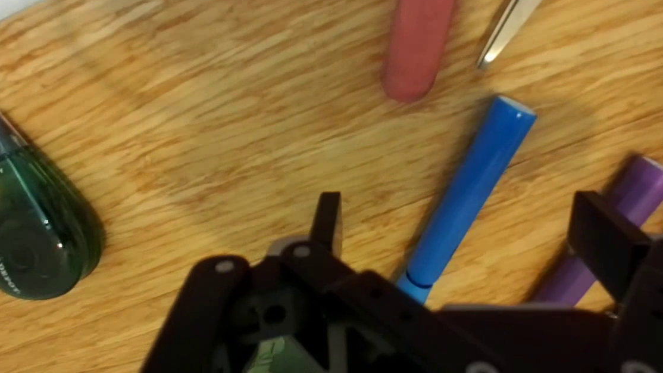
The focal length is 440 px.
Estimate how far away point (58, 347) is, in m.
0.238
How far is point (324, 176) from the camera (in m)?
0.199
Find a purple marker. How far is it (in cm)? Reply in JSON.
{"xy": [649, 181], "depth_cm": 18.4}
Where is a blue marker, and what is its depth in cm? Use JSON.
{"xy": [506, 124], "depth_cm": 17.6}
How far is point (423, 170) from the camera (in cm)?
19.8
